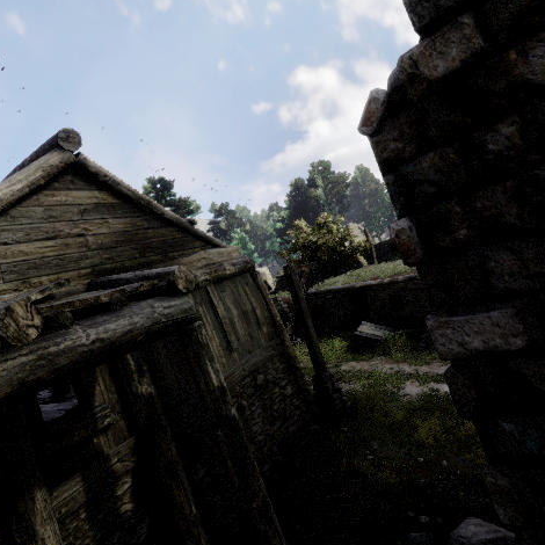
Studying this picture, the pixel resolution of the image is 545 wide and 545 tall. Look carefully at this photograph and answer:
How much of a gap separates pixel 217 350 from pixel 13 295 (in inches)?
171

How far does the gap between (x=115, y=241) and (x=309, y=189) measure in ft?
149

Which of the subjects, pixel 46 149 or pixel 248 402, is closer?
pixel 46 149

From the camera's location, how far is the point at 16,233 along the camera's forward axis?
6047 millimetres

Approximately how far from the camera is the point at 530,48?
2374mm

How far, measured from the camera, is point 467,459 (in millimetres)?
8283

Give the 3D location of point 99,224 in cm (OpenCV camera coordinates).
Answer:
(-346, -98, 728)

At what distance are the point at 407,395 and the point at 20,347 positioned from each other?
35.6 ft

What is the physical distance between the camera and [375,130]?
3.18 metres

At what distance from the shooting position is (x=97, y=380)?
645 centimetres

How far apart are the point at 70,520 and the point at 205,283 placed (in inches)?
194

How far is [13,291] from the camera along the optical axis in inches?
233

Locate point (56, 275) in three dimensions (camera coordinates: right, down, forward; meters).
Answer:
(-3.81, 0.03, 6.50)

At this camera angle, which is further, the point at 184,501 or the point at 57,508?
the point at 184,501

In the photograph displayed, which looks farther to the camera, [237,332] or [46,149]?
[237,332]

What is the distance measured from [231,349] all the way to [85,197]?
4744 mm

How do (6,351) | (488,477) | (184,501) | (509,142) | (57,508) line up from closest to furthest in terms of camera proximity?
(509,142), (488,477), (6,351), (57,508), (184,501)

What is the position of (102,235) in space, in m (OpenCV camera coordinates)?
(-3.40, -0.75, 7.31)

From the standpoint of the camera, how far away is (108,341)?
4.49m

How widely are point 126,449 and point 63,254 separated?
11.6ft

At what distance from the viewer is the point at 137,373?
22.2 ft

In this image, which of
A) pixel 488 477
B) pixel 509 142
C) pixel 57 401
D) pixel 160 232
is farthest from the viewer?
pixel 57 401

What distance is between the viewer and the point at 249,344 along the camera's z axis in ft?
32.1
